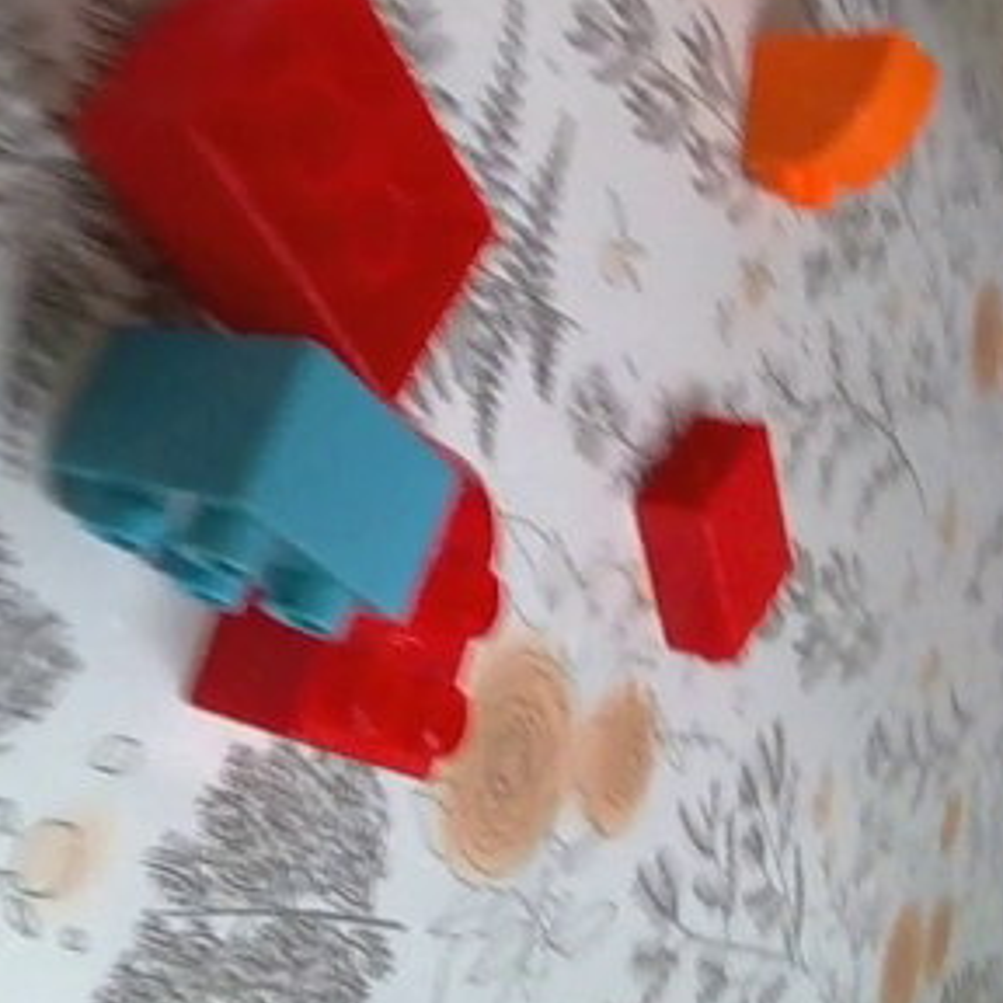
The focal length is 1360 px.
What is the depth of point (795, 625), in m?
0.332
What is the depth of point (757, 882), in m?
0.322
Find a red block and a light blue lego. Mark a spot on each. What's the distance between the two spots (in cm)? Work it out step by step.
Red block: at (266, 137), depth ≈ 14.5 cm
Light blue lego: at (235, 461), depth ≈ 13.6 cm
Difference across the image ≈ 3.4 cm
Depth difference = 14.5 − 13.6 = 0.9 cm
Straight-line distance = √(difference across the image² + depth difference²) = √(3.4² + 0.9²) = 3.5 cm
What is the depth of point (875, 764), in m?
0.389
